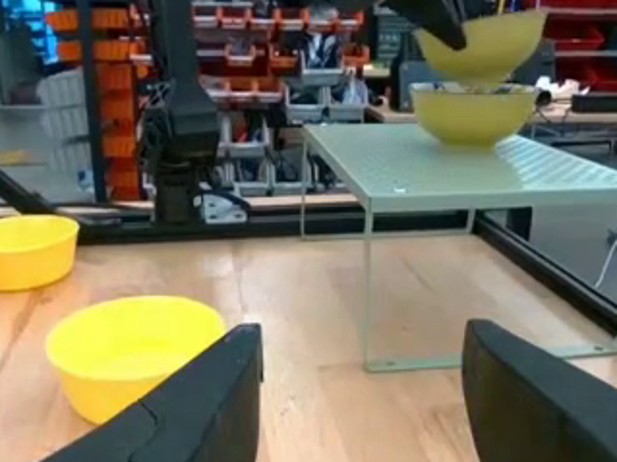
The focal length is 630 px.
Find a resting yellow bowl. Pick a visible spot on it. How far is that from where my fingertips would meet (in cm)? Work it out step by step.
Where the fingertips would meet: at (356, 345), depth ≈ 10.9 cm
Resting yellow bowl: at (469, 116), depth ≈ 53.9 cm
Ahead = object depth − fingertip depth = 53.9 − 10.9 = 43.0 cm
Right of the fingertips ≈ 13.9 cm
Down from the fingertips ≈ -12.4 cm
Total distance = √(ahead² + right² + down²) = √(43.0² + 13.9² + (-12.4)²) = 46.9 cm
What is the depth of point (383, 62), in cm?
261.1
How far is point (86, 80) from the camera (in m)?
2.566
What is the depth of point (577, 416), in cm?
7.0
